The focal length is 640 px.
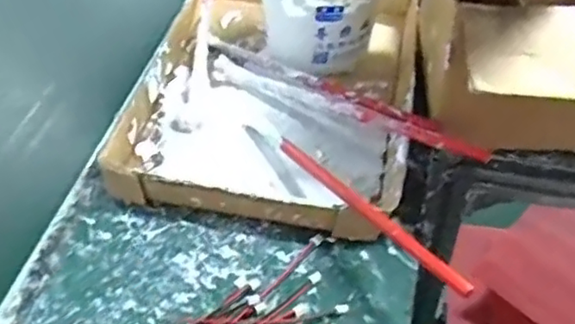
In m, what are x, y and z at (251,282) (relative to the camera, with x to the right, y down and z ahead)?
(-0.026, 0.087, 0.459)

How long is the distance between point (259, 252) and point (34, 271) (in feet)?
0.565

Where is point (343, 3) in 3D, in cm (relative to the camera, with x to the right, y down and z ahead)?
(4.9, -13.9, 56.5)

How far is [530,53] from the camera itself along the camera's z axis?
0.430m

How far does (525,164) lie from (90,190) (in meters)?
0.368

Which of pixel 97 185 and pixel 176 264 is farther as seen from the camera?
pixel 97 185

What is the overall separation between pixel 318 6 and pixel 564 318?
620mm

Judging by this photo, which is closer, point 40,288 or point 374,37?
point 40,288

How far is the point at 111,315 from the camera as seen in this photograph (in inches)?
17.59

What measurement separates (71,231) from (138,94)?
14.2cm

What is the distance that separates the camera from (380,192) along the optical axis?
20.38 inches

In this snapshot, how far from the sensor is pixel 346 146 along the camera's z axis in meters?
0.565

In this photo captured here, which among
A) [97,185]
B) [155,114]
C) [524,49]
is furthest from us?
[155,114]

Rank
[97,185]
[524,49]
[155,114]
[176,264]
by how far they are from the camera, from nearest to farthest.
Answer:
1. [524,49]
2. [176,264]
3. [97,185]
4. [155,114]

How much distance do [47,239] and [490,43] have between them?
0.358 m

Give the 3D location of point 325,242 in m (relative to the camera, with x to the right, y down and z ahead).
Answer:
(0.029, 0.061, 0.487)

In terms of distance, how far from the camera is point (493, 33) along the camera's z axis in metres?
0.430

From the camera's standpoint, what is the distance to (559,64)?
429 millimetres

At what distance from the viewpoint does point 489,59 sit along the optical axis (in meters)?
0.429

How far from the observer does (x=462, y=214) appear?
61.4cm

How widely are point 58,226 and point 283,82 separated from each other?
232mm

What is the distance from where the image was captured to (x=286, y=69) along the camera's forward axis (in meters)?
0.601
